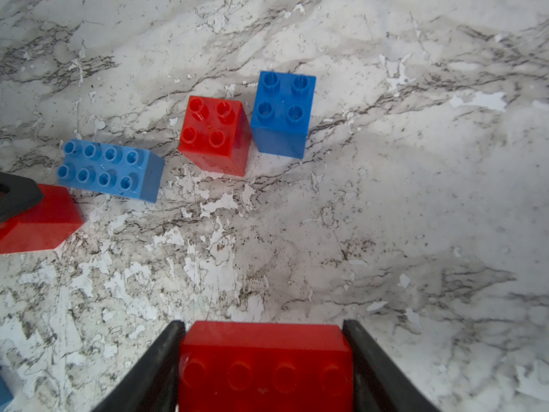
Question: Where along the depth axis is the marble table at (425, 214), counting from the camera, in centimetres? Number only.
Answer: 15.1

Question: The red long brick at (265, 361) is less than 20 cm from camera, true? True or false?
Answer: true

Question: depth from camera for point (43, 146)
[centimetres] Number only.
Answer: 17.4

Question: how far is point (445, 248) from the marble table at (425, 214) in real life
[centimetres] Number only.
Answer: 2.1

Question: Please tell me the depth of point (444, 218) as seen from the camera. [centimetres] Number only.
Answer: 15.0

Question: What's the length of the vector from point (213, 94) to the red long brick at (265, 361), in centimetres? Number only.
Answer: 16.5

